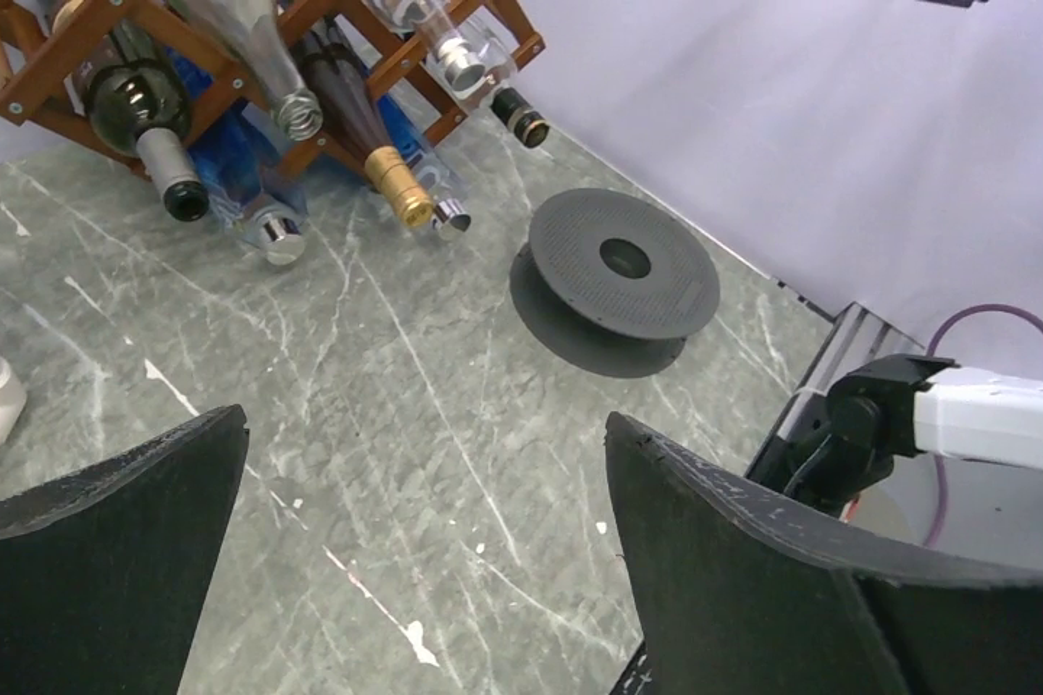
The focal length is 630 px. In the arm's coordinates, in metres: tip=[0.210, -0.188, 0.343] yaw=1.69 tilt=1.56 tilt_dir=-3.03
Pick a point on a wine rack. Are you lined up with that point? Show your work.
Wine rack: pixel (29, 97)
Where the gripper would land if lowered straight down: (327, 687)
Offset right in the image ≈ -0.255 m
Offset up in the image ≈ 0.318 m
Image right, in the arm's axes = (cos(yaw), sin(yaw)) = (cos(1.69), sin(1.69)) = (-0.119, 0.993)
Image up, in the arm's axes = (-sin(yaw), cos(yaw)) = (-0.993, -0.119)
Move = offset right × image right + offset up × image up = -0.255 × (-0.119, 0.993) + 0.318 × (-0.993, -0.119) = (-0.285, -0.291) m
Target = tip + move = (0.210, -0.188) + (-0.285, -0.291) = (-0.075, -0.479) m
Distance to move = √((-0.285)² + (-0.291)²) = 0.407 m
Lined up (within 0.02 m)? 0.407 ≥ 0.02, so no
